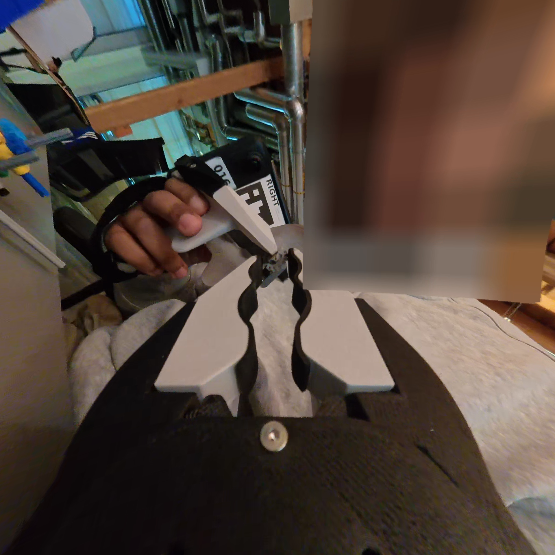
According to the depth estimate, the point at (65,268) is 26.8 centimetres from the camera.
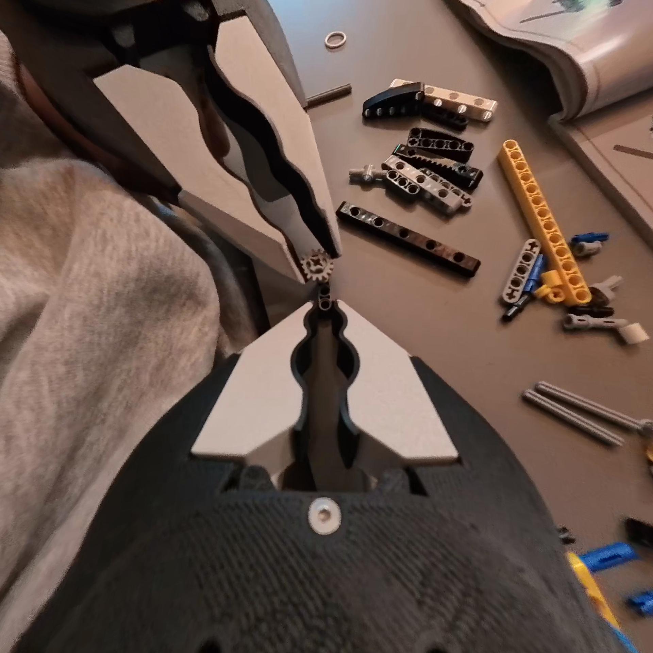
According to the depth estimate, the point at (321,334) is 15.4 centimetres from the camera.
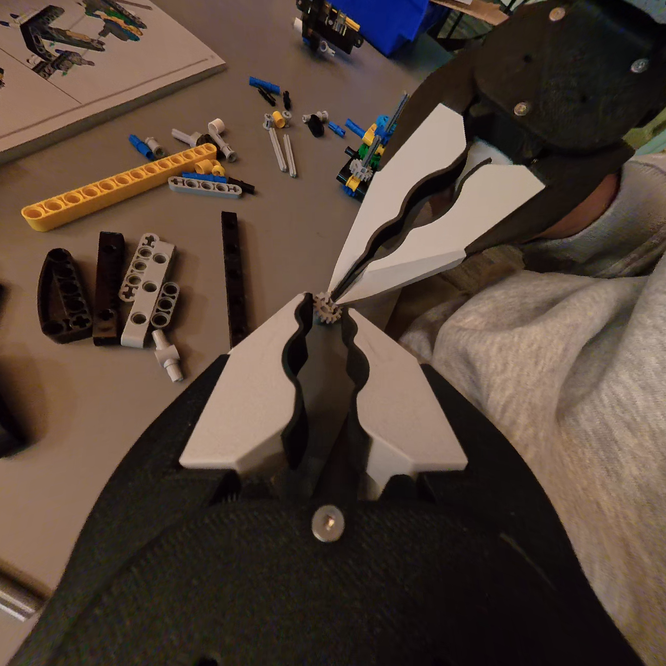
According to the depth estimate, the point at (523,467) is 6.3 centimetres from the camera.
